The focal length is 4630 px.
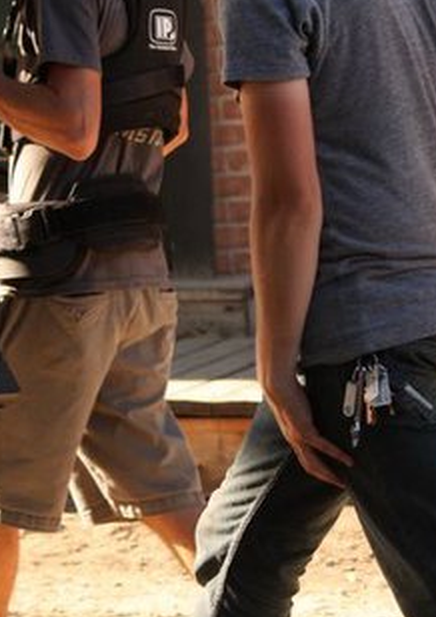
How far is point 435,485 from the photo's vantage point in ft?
22.7

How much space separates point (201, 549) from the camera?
7.54m

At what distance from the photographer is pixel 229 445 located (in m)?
13.8

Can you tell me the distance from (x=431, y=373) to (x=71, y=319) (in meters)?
2.11

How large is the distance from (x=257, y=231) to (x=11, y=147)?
2.31 m

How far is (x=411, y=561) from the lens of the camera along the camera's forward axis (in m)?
6.97

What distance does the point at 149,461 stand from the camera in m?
9.39

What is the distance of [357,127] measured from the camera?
22.8 feet

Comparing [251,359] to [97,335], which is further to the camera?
[251,359]

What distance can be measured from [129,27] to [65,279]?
51 centimetres

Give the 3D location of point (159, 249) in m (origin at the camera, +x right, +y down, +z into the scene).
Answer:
(-0.12, -0.12, 9.27)

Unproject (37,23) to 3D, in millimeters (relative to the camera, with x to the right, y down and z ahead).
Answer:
(-338, -532, 8641)

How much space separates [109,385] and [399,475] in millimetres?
2493

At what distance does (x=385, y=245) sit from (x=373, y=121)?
187mm

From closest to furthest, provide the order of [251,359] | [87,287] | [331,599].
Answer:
[87,287] < [331,599] < [251,359]

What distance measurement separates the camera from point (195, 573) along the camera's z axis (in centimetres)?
761

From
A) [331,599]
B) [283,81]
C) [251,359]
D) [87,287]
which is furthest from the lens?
[251,359]

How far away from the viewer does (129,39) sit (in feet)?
29.2

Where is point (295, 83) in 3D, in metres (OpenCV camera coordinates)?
(0.11, -0.33, 6.79)

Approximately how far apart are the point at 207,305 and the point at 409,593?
9.30 m

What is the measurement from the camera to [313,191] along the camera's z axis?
6.85 meters

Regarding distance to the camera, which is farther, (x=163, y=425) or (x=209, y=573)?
(x=163, y=425)
